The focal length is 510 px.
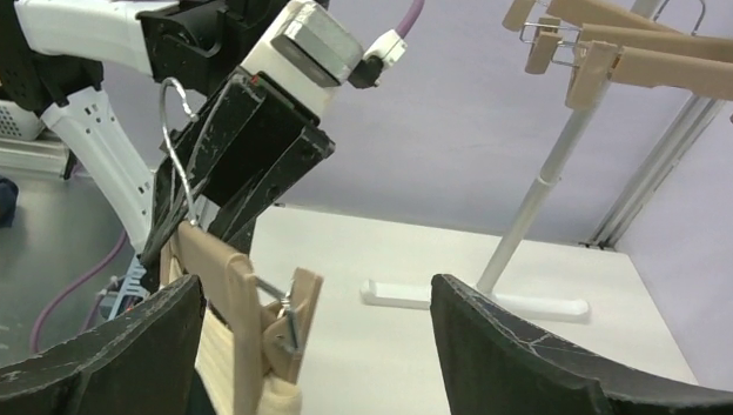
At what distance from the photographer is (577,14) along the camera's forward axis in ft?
1.71

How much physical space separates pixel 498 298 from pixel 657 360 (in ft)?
0.85

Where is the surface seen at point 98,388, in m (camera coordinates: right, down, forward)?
(-0.042, 0.028, 0.075)

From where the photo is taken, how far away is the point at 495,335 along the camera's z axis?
97 millimetres

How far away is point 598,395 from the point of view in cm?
6.5

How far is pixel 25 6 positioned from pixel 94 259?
1.282 feet

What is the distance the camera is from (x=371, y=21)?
2.507ft

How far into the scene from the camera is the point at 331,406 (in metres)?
0.64

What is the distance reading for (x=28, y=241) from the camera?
727mm

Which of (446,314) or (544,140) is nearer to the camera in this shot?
(446,314)

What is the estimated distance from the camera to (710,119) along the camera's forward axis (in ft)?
2.85

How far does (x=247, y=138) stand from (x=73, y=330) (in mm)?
497

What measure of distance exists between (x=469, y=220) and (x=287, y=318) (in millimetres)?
907

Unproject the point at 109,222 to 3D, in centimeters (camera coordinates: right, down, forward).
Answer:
(-41.8, 2.4, 78.8)

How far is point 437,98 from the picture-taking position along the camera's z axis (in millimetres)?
852

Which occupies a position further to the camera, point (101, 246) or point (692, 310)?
point (692, 310)

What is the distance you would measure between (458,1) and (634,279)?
58.8 cm

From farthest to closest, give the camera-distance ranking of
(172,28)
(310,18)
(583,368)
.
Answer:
(172,28)
(310,18)
(583,368)

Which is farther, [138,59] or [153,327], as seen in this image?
[138,59]

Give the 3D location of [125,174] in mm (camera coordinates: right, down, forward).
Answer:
(-279, -38, 563)

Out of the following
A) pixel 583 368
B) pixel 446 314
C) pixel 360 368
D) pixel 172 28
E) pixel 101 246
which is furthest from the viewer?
pixel 101 246

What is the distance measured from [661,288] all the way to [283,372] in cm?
92.7

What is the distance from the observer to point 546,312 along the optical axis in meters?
0.83
